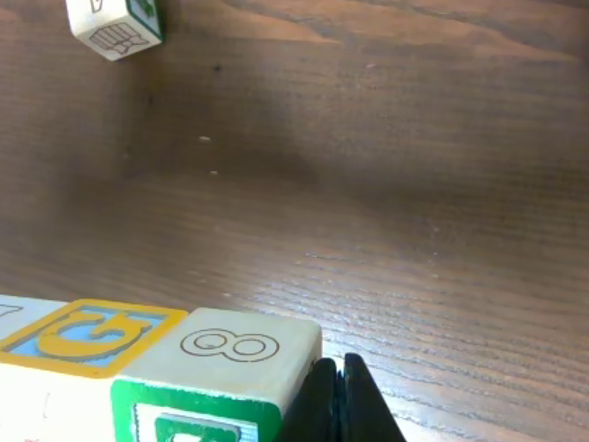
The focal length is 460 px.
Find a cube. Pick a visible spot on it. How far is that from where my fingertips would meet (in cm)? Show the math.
Where the fingertips would meet: pixel (326, 395), depth ≈ 9.5 cm
Cube: pixel (111, 3), depth ≈ 20.3 cm
Forward = object depth - fingertip depth = 20.3 - 9.5 = 10.8 cm
Right of the fingertips ≈ -9.7 cm
Down from the fingertips ≈ -13.6 cm
Distance = sqrt(forward^2 + right^2 + down^2) = sqrt(10.8^2 + (-9.7)^2 + (-13.6)^2) = 19.9 cm
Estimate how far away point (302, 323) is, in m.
0.103
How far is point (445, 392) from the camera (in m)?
0.186
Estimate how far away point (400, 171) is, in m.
0.198
